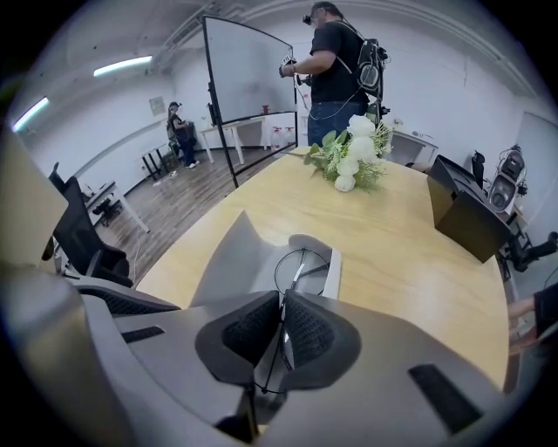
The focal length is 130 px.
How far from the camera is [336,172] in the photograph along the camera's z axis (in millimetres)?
240

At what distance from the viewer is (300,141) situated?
7.798 ft

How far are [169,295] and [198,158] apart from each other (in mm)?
4452

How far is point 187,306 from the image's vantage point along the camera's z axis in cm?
12.5

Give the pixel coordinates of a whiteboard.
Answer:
[248, 79]

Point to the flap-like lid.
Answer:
(229, 257)

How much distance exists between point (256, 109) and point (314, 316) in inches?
61.56

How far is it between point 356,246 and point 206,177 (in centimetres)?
282.4

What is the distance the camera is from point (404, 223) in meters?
0.173

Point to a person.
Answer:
(336, 62)

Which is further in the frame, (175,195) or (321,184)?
(175,195)

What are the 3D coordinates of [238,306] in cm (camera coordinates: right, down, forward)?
(-2.7, 5.1, 7.5)

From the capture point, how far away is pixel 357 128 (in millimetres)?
160

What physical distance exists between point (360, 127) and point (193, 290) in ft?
1.081

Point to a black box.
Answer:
[467, 215]

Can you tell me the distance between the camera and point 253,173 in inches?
83.23

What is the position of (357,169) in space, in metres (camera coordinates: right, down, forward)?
(0.134, -0.099, 0.206)

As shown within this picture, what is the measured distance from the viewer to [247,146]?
10.555 ft

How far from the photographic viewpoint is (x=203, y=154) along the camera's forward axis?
349.2cm

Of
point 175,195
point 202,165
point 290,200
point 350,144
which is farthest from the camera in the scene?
point 202,165

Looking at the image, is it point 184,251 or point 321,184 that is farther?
point 321,184
